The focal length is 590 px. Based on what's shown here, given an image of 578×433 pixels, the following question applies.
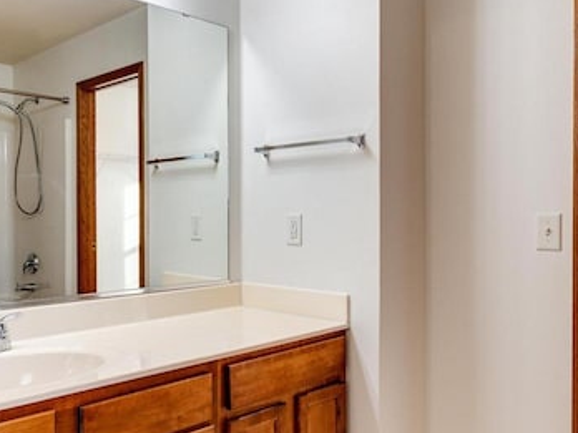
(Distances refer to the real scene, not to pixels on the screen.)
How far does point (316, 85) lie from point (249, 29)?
441 millimetres

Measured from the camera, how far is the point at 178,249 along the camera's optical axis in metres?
2.27

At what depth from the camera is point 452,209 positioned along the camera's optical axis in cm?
216

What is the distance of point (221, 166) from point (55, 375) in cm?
111

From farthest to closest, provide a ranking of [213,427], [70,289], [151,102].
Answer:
[151,102] → [70,289] → [213,427]

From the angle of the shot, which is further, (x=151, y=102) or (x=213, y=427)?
(x=151, y=102)

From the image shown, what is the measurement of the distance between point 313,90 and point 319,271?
66 centimetres

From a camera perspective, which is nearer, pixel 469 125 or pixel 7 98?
pixel 7 98

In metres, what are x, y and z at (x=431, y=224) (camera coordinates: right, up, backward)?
(0.51, -0.03, -2.22)

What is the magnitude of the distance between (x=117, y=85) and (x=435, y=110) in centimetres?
115

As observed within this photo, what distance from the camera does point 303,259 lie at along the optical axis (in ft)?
7.31

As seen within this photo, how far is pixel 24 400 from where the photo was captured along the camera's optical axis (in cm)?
117

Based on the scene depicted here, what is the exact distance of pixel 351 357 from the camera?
2084mm

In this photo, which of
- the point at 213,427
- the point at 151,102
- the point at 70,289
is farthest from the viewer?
the point at 151,102

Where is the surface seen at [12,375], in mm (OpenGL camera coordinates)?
(-765, -441, -1553)

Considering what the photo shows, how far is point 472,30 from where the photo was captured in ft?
6.99

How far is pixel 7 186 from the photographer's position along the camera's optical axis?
5.75 ft

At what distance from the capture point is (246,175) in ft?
7.99

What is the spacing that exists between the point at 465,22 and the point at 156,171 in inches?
47.9

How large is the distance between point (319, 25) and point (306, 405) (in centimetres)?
133

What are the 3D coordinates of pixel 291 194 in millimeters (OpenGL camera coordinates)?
(5, 80, -2274)

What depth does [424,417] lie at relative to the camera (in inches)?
86.8
